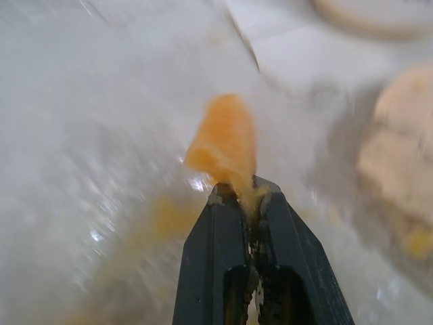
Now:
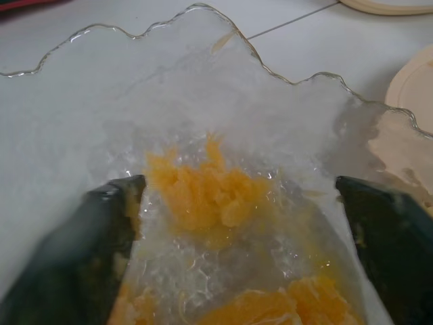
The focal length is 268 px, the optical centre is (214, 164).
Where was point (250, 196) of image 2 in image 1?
moved
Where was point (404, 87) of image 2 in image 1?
[384, 113]
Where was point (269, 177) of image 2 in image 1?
moved
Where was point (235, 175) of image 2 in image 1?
moved
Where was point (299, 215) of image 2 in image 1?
hidden
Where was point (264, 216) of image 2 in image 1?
hidden
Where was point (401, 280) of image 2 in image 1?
on the gripper
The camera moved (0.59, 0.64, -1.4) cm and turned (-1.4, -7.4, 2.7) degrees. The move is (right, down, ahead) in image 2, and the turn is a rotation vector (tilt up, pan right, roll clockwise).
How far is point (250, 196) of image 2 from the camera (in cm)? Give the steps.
Same point in image 1: it moved, so can't triangulate
Estimated depth ~ 13.3 cm
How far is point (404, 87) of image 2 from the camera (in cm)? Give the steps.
Same point in image 1: (384, 113)
Lens distortion: too large to triangulate
Estimated depth ~ 15.2 cm
